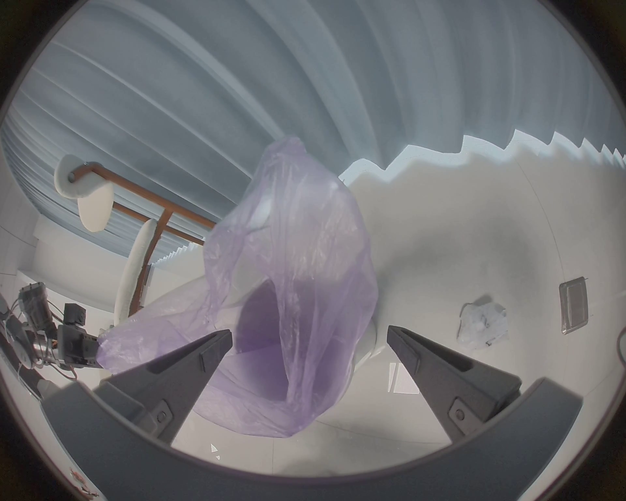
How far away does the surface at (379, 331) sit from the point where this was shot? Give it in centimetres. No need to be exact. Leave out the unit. 36
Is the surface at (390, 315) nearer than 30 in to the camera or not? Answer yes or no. yes
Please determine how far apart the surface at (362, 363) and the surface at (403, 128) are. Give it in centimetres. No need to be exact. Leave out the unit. 63
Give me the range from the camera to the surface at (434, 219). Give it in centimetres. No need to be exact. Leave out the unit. 37
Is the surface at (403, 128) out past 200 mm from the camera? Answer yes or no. yes
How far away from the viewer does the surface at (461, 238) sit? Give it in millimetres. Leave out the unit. 316
